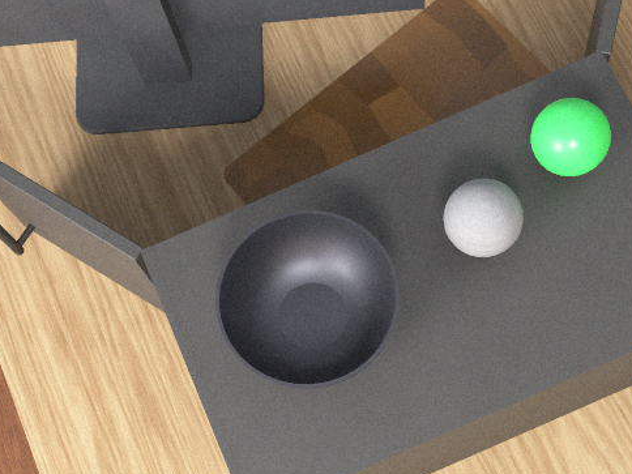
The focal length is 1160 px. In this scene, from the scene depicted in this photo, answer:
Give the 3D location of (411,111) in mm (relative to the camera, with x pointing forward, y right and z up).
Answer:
(1316, 108, 140)

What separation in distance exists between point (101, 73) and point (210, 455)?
46.5 centimetres

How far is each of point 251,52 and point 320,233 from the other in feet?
1.36

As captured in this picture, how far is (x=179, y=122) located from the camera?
1325 mm

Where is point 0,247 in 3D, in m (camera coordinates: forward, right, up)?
(1.304, -0.357, -0.012)

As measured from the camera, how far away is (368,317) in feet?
3.25

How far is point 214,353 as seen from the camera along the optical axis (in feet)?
3.30

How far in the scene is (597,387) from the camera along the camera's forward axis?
3.594 feet

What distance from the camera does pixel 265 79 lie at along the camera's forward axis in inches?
52.94

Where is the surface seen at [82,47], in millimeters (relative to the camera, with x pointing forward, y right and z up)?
(1367, -274, 222)

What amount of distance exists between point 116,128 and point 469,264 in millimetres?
502

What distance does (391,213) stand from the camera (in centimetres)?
103.5

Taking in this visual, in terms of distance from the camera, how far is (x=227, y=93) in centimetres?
133.2

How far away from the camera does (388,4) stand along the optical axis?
1257 mm

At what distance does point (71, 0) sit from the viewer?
1215 mm
